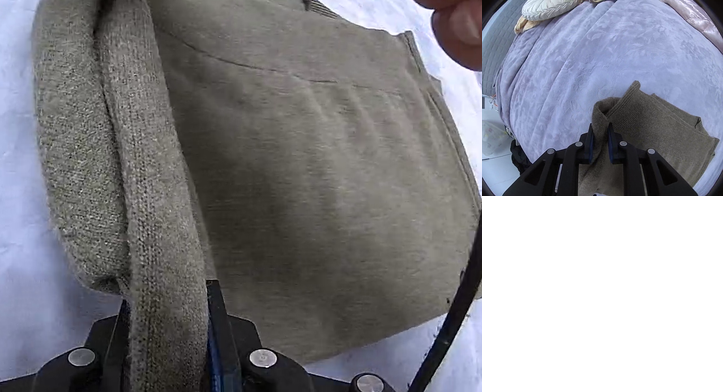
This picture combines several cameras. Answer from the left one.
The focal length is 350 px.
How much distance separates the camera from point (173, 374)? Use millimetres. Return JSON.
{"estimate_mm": 77}
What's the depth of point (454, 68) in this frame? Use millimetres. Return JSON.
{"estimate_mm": 435}
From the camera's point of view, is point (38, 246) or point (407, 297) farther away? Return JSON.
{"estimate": "point (407, 297)"}
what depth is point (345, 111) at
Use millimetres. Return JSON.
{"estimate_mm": 252}
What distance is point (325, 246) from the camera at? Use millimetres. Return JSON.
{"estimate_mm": 208}
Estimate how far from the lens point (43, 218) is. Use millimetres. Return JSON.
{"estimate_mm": 187}
